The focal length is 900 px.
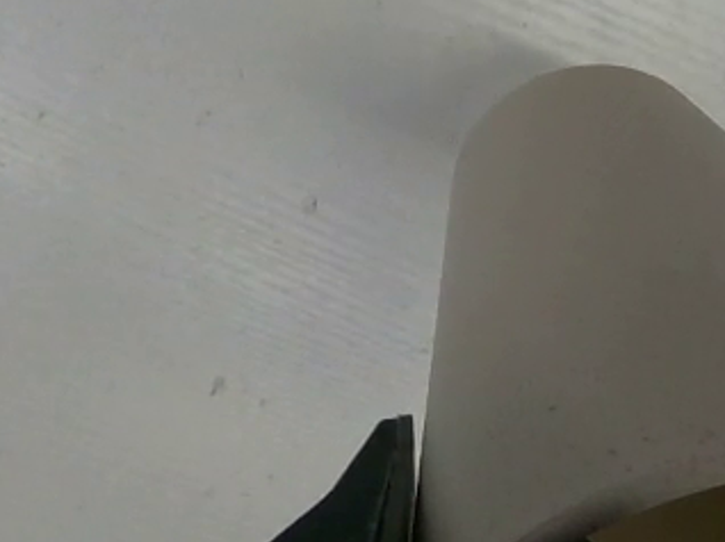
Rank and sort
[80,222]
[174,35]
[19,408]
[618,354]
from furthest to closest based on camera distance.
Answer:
[19,408]
[80,222]
[174,35]
[618,354]

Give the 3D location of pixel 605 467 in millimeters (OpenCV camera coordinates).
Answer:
(23, 18, 82)

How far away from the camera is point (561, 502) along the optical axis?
0.265 ft

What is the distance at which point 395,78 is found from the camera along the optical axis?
250 mm

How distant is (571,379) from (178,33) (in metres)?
0.181

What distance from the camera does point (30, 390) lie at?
289mm

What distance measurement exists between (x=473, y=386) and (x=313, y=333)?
0.169m

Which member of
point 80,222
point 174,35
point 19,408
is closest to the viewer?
point 174,35

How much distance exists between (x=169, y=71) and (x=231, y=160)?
29 mm

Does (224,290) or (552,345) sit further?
(224,290)

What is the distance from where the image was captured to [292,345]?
0.923 ft

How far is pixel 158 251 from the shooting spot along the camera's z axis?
0.271 m

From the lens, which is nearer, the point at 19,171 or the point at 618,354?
the point at 618,354

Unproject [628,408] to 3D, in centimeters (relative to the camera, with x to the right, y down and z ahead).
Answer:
(2.7, 1.4, 9.0)

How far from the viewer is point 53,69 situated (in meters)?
0.252

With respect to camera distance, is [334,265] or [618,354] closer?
[618,354]

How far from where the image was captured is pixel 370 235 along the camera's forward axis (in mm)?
268

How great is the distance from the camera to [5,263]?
0.896ft

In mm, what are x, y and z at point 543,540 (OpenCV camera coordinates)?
(16, 24, 80)

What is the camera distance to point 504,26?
0.244 m

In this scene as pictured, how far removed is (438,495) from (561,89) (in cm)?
15.4

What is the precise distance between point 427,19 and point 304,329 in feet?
0.328
